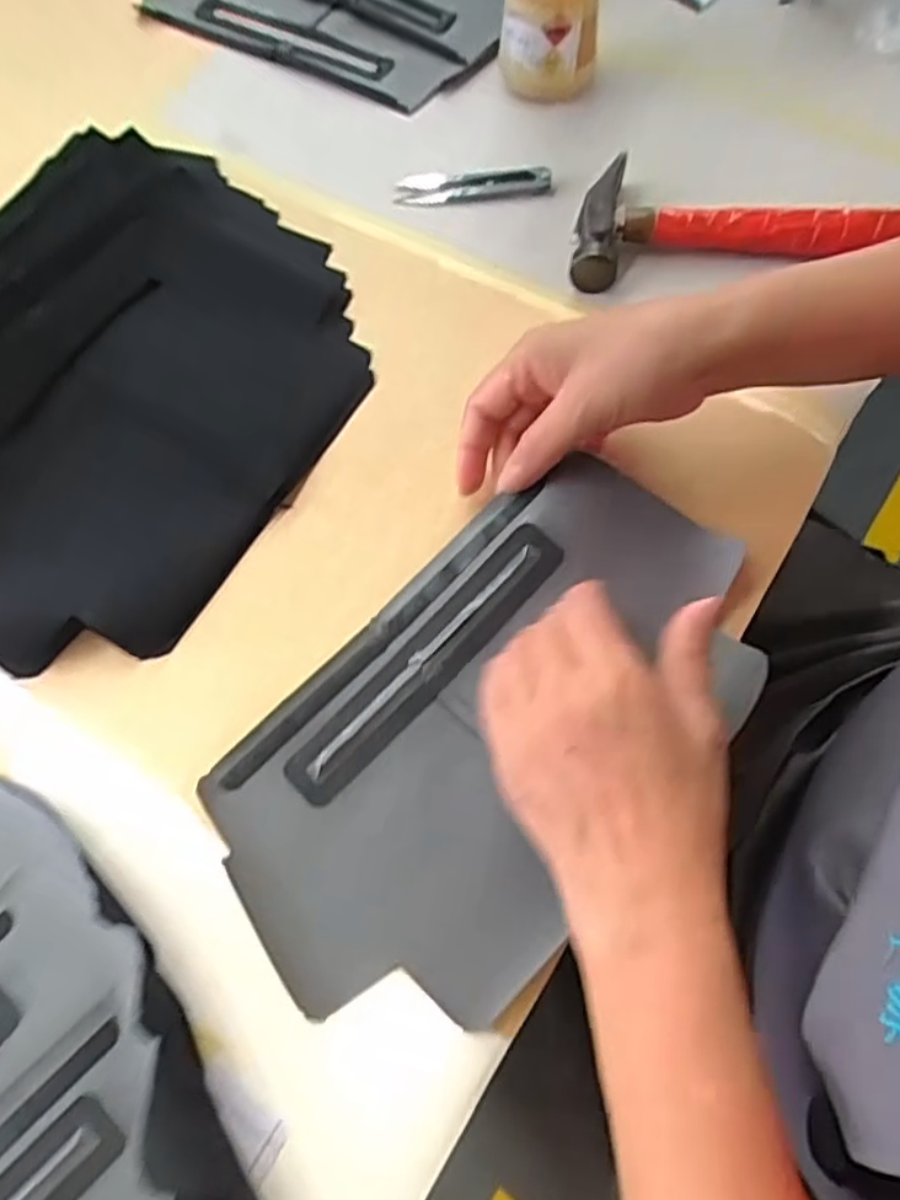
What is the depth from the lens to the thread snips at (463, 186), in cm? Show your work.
Edge pixels: (394, 192), (552, 181)
True size across the line of sight ≈ 10.9 cm
Size in the image = sqrt((552 - 394)^2 + (192 - 181)^2) = 158 px
Focal length ≈ 780 px
Depth = focal length * true size / size in the image = 780 * 10.9 / 158 = 53.8 cm
